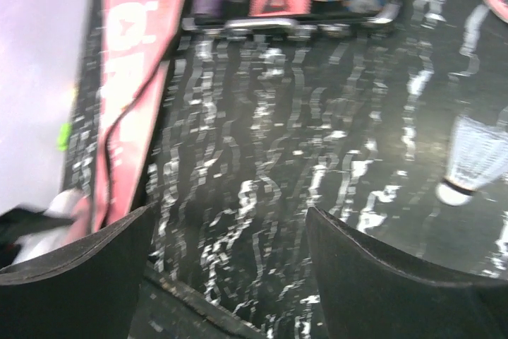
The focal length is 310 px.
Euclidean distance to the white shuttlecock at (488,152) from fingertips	28.8 cm.
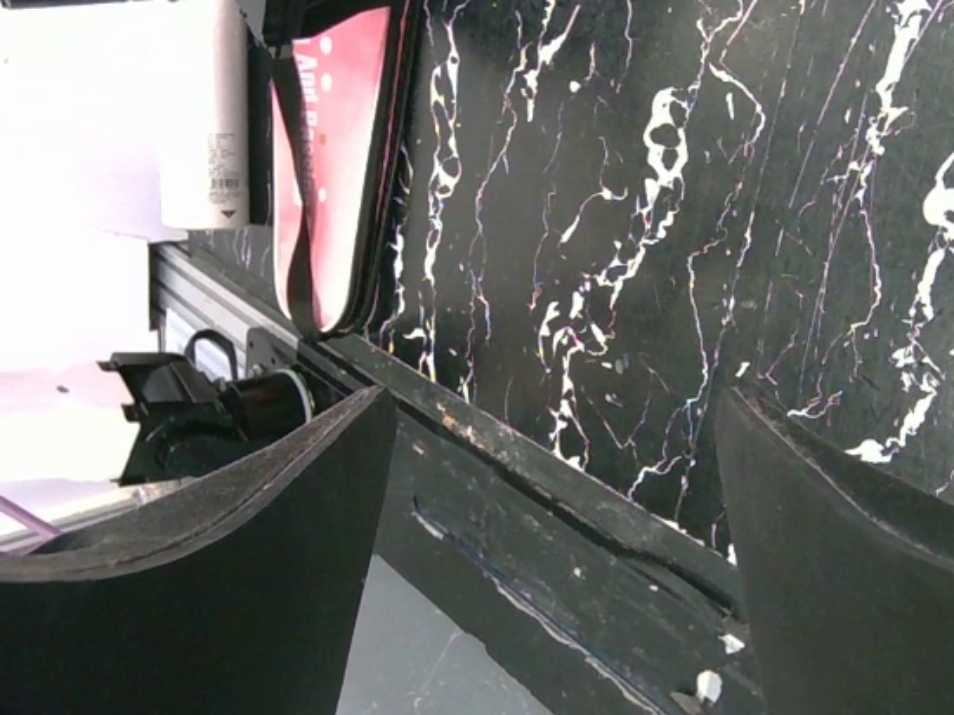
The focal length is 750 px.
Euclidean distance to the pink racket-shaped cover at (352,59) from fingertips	40.0 cm.
